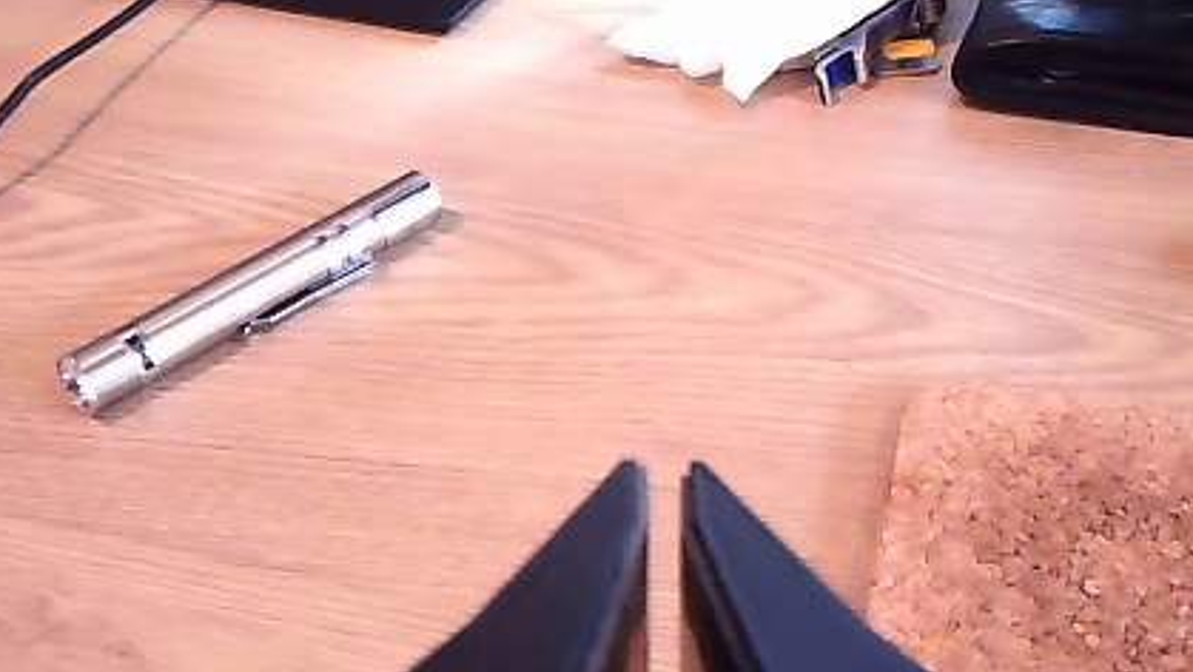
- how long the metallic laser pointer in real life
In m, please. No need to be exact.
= 0.11
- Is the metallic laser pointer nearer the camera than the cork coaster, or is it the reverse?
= cork coaster
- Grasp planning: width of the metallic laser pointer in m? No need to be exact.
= 0.02
